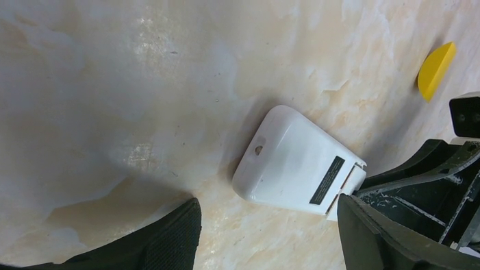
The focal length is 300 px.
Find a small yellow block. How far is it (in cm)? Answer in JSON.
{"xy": [436, 63], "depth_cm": 26.8}
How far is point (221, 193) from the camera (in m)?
0.162
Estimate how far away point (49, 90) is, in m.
0.087
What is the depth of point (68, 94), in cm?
9.1
